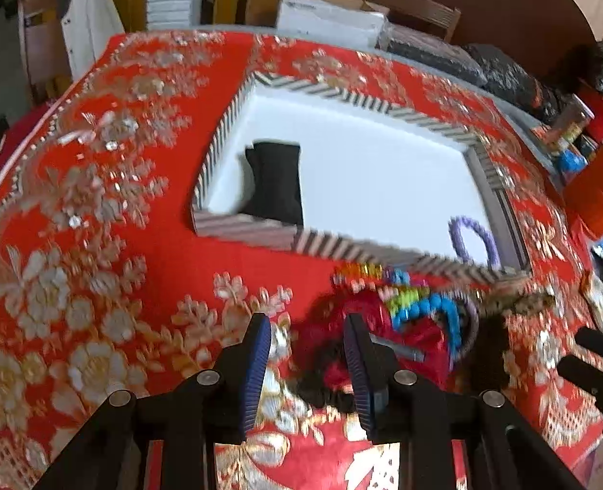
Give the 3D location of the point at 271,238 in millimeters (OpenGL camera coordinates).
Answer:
(-23, 5, -222)

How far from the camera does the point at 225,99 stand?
0.34m

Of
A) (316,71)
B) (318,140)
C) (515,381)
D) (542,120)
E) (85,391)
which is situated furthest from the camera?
(542,120)

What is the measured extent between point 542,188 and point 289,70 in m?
0.50

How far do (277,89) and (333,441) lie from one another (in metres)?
0.37

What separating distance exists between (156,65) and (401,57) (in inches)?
21.24

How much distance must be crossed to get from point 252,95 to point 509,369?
420mm

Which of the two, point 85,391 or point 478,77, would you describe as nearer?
point 85,391

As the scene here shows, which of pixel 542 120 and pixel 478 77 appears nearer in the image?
pixel 478 77

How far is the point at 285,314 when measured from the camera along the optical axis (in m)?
0.21

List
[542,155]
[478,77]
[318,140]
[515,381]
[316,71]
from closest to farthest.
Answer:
[515,381] → [318,140] → [316,71] → [542,155] → [478,77]

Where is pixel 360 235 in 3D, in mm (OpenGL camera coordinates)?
(53, 8, -262)

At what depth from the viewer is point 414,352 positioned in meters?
0.18

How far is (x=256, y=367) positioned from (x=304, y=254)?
0.16m

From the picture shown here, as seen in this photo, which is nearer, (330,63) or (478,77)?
(330,63)

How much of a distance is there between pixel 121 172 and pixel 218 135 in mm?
108

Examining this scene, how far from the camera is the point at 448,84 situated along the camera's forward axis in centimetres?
54.7

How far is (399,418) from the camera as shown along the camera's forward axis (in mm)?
64

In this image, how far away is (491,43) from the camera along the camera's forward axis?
0.82 meters

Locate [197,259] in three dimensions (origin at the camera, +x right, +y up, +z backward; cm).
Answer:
(-8.2, -1.1, -22.2)

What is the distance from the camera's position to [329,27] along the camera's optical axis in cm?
58.1

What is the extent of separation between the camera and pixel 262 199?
0.22 meters

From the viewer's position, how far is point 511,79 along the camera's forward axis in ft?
2.22
